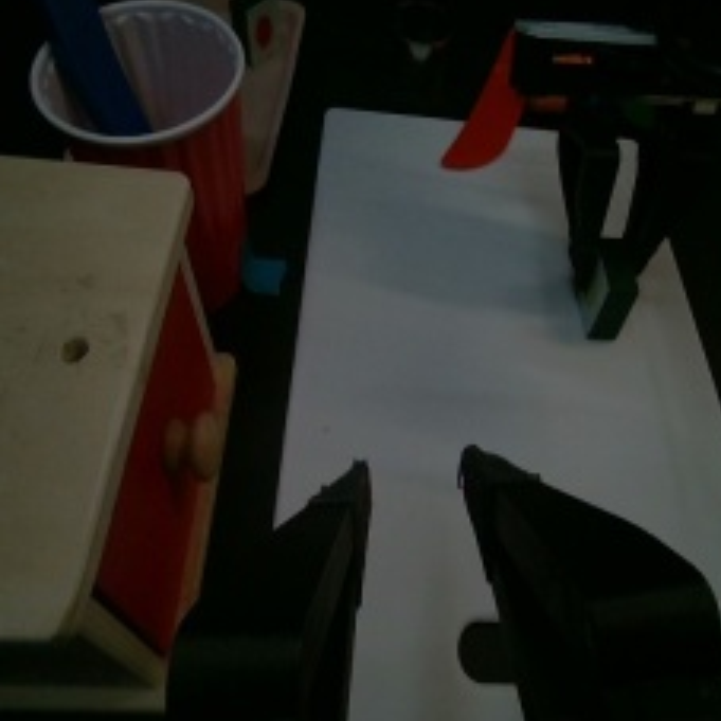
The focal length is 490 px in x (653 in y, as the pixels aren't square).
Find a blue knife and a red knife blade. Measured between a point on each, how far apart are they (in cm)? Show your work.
Blue knife: pixel (103, 58), depth ≈ 24.5 cm
Red knife blade: pixel (493, 122), depth ≈ 42.4 cm
Offset in the image plane ≈ 23.4 cm
Depth offset = 42.4 - 24.5 = 17.9 cm
Straight-line distance = sqrt(offset in the image plane^2 + depth offset^2) = sqrt(23.4^2 + 17.9^2) = 29.5 cm
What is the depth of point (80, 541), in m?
0.138
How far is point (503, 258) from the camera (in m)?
0.355
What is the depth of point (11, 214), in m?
0.187
